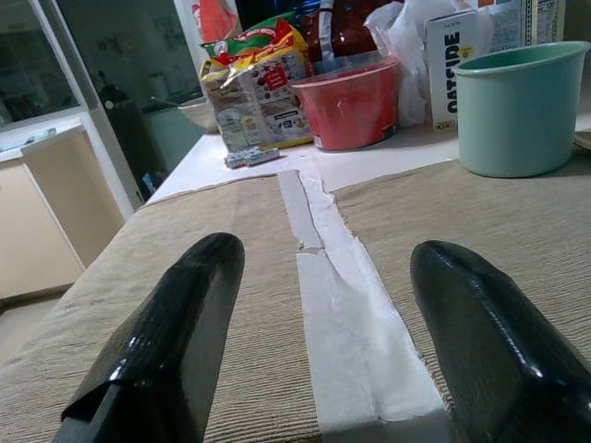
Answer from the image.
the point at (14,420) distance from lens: 6.4 in.
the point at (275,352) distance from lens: 6.5 in.
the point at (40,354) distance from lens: 8.0 in.
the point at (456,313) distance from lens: 3.1 in.
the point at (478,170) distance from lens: 11.1 in.
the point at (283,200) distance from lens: 13.1 in.
